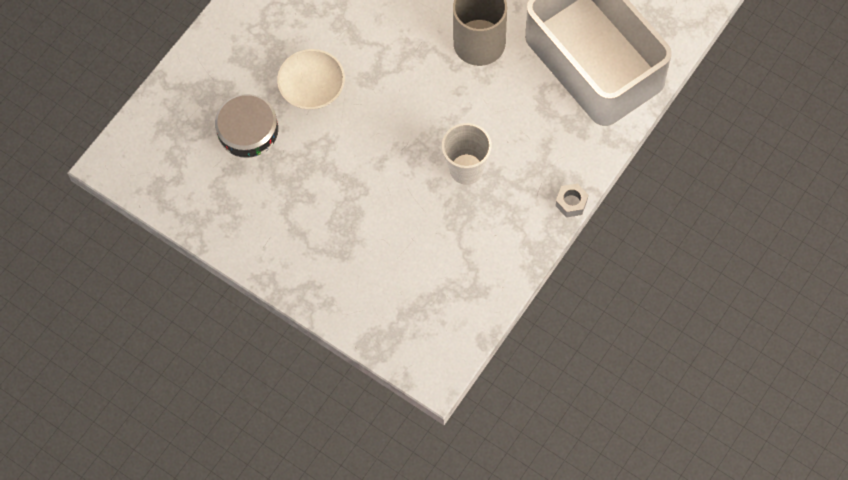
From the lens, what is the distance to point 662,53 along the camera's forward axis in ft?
7.831

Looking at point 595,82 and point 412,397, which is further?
point 595,82

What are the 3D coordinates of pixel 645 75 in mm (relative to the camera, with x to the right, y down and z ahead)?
(298, -222, 2353)

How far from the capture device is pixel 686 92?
343.1 centimetres

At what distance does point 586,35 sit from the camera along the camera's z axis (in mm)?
2471

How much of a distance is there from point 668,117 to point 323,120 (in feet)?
3.803

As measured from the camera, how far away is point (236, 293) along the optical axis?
328.9 centimetres

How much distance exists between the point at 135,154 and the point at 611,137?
2.162ft

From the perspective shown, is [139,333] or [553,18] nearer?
[553,18]

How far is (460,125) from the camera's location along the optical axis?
2340mm

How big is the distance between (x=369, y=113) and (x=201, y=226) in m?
0.283

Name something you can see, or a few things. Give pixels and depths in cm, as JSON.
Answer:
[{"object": "can", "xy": [246, 125], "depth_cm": 239.3}, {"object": "bin", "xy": [599, 53], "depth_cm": 246.0}]

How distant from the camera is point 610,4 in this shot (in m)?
2.443

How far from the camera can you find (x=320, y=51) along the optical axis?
2.449 m

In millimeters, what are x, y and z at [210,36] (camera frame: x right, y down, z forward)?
(-304, -290, 2487)

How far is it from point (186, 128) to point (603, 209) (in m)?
1.134

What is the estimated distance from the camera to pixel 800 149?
3.378 m

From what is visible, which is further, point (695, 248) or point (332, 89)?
point (695, 248)
